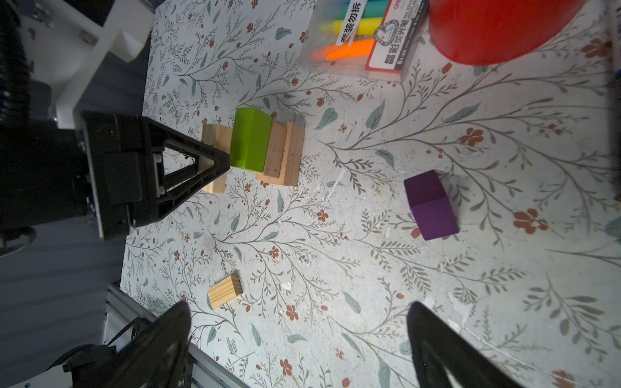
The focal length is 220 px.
If the camera image were flipped horizontally, on which side of the lime green block at <253, 122> would the purple block at <428, 199> appear, right or left? -> Left.
If the camera photo were rotated 360 degrees, which side of the purple block at <428, 199> would the lime green block at <253, 122> appear on: left or right? -> Left.
Which is nearer to bumping into the bottom border of the picture: the lime green block at <253, 122> or the purple block at <428, 199>? -> The purple block.
